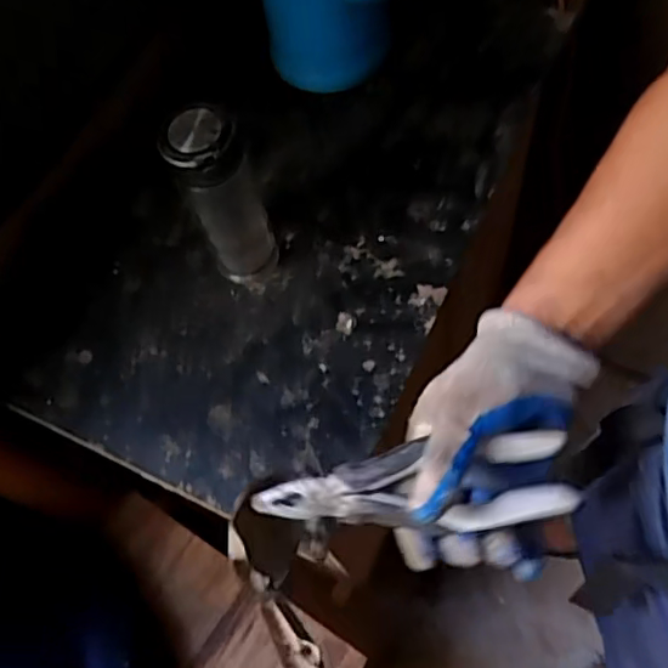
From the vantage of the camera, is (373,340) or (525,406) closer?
(525,406)

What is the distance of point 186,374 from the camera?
2.308ft

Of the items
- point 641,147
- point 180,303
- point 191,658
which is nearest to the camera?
point 641,147

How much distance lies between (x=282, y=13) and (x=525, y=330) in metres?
0.49

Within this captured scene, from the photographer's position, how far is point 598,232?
41.0 centimetres

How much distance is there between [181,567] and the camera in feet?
3.00

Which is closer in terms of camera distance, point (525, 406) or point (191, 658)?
point (525, 406)

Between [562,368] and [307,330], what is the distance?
1.123 feet

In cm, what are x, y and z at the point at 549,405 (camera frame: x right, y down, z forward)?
(13.0, 4.2, 41.7)

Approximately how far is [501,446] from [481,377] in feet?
0.15

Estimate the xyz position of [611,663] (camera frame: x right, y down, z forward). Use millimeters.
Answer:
(277, 328, 694)

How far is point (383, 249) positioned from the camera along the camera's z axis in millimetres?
725

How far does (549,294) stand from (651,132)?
0.361ft

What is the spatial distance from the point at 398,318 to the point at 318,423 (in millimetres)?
133

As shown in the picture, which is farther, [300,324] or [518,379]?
[300,324]

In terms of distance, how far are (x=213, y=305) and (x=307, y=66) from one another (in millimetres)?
292

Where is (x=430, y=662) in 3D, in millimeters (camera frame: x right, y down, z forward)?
(166, 560, 1197)

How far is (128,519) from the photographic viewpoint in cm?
90.6

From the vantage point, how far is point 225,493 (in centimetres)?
64.6

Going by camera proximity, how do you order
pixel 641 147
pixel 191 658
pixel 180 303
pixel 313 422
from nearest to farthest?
pixel 641 147 → pixel 313 422 → pixel 180 303 → pixel 191 658

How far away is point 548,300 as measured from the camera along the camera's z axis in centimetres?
41.8

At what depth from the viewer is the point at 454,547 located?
1.371 ft

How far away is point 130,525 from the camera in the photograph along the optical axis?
906 millimetres
